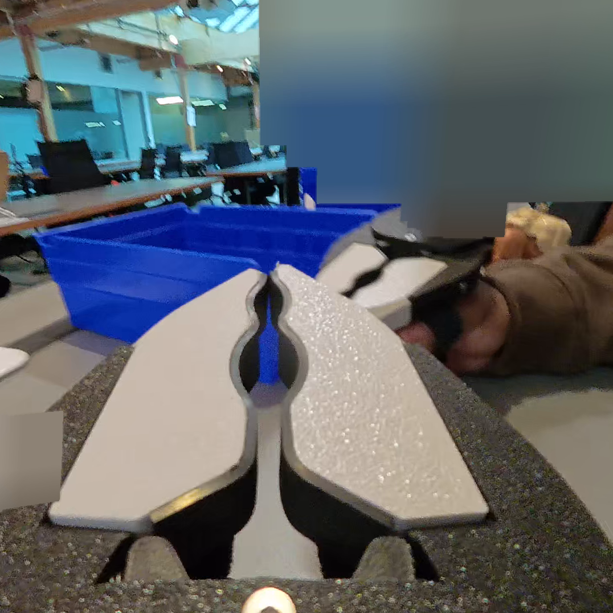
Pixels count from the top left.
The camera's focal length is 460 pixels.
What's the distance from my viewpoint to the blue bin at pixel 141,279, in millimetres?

381 millimetres

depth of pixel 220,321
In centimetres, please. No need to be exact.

10 centimetres

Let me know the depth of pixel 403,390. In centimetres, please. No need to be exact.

9 centimetres

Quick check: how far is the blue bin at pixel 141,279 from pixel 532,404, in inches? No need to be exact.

12 inches

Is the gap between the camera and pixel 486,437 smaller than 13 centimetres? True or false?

true

